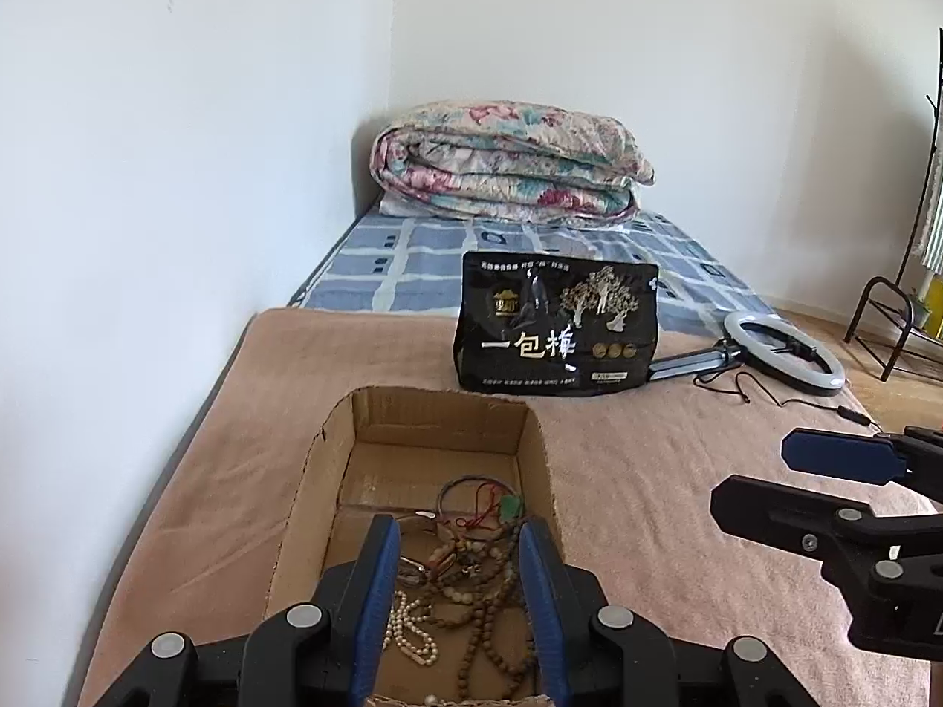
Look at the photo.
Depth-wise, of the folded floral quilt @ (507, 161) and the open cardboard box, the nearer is the open cardboard box.
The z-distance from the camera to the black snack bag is 0.489 m.
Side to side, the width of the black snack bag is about 0.157 m.
